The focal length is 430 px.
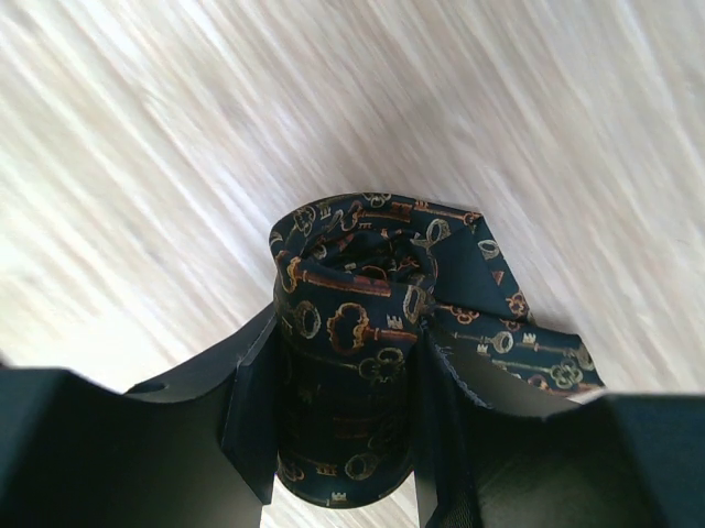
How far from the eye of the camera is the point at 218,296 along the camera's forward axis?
6.96 inches

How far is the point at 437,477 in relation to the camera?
9.3cm

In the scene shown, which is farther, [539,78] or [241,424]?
[539,78]

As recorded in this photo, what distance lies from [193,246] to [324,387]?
9.4 cm

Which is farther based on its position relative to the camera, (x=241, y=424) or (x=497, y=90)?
(x=497, y=90)

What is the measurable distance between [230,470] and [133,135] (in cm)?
13.3

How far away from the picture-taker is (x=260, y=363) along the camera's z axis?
0.10 metres

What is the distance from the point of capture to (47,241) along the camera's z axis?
0.569 ft

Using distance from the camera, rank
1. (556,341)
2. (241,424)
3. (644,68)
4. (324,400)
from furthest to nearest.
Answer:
(556,341), (644,68), (324,400), (241,424)

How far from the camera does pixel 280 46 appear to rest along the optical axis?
14.8cm

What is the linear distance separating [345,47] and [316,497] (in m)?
0.14

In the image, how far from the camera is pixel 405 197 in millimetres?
157

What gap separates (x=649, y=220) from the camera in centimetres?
16.0

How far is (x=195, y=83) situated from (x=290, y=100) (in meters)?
0.04

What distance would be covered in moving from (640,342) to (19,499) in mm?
202

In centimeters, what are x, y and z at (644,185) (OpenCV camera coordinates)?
(10.6, -2.9, 15.6)

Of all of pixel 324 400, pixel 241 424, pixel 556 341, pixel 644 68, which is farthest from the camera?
pixel 556 341

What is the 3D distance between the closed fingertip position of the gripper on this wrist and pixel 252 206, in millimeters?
56

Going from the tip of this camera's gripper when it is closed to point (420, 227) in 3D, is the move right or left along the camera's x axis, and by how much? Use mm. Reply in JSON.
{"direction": "right", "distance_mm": 27}

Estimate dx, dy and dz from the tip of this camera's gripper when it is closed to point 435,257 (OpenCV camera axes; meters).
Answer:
(0.032, -0.020, 0.007)

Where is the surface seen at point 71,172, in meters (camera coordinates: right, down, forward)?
(-0.109, -0.035, 0.165)

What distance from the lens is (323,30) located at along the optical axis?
146 millimetres

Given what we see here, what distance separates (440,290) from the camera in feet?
0.54

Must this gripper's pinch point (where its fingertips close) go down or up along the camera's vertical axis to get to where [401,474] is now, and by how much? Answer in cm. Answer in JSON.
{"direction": "down", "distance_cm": 4.1}

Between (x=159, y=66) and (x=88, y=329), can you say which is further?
(x=88, y=329)

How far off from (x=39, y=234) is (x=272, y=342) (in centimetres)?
12.7

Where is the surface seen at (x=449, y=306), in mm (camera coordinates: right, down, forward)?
(37, 16, 166)
